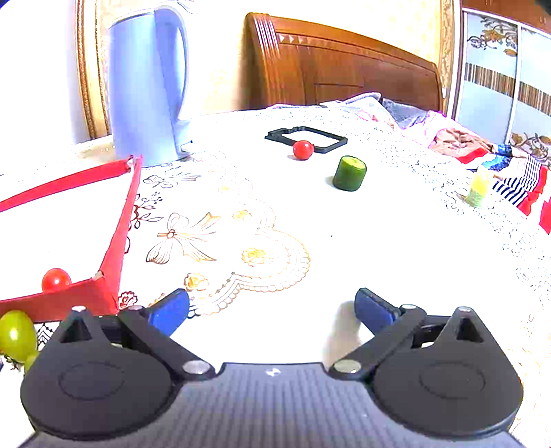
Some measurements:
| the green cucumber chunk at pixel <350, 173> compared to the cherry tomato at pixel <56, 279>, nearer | The cherry tomato. |
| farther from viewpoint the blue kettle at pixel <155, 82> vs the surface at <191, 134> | The surface at <191, 134>. |
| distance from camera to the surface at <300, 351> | 5.0 inches. |
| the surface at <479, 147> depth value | 42.7 inches. |
